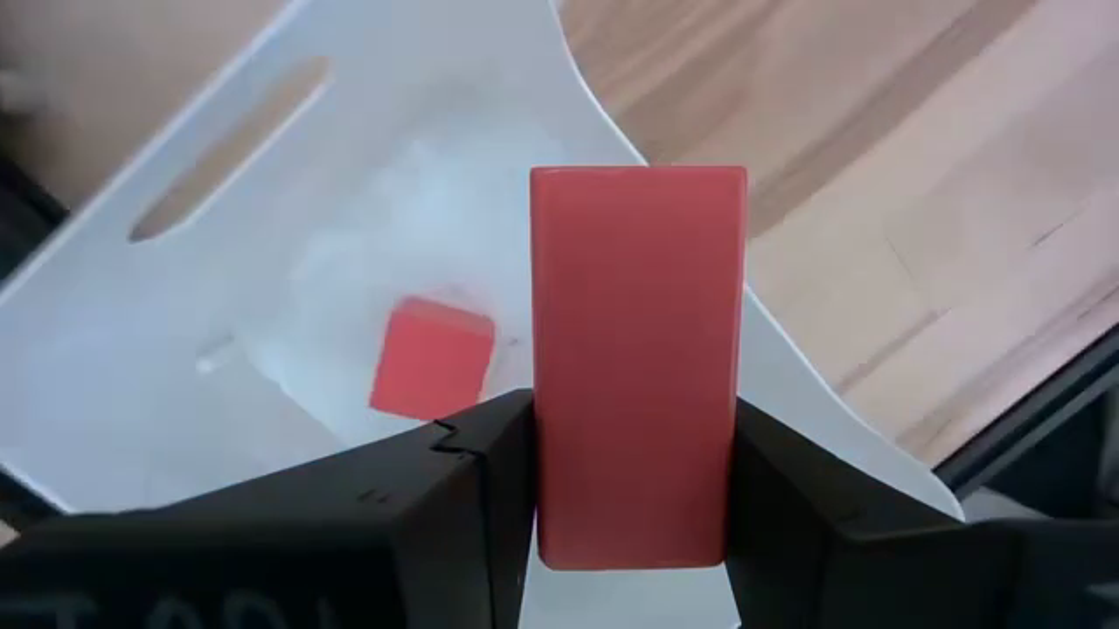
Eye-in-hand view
Would it be false to say the red-orange bar is to the right of the small red-orange cube seen at (430, 357) from the camera's view? Answer: no
Suppose a light puff of air blows the red-orange bar slightly toward the camera's right. Do the red-orange bar and the small red-orange cube seen at (430, 357) end up further apart or closer together? Answer: further apart
Would the red-orange bar need a longer hook than the small red-orange cube seen at (430, 357) to pull it in to the camera? Answer: no
Which statement about distance from the camera is true: the red-orange bar is nearer or the small red-orange cube seen at (430, 357) is nearer? Answer: the red-orange bar is nearer
